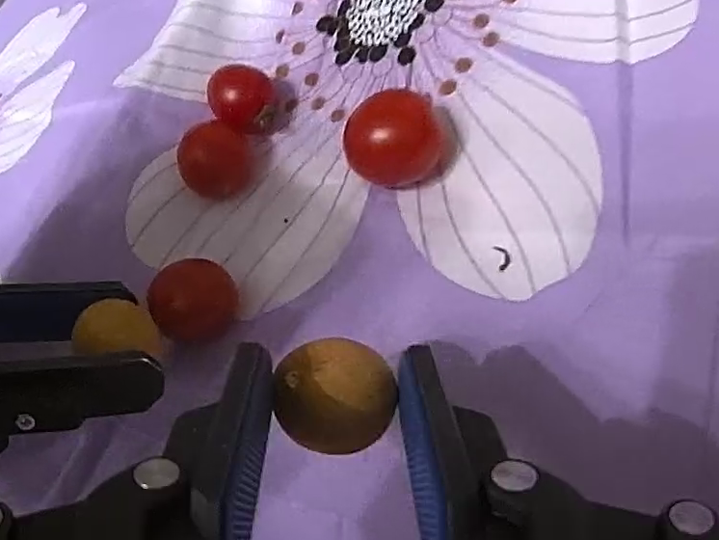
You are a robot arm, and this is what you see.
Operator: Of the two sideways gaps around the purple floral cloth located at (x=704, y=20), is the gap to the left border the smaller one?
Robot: no
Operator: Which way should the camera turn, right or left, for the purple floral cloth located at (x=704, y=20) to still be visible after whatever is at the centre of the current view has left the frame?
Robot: right
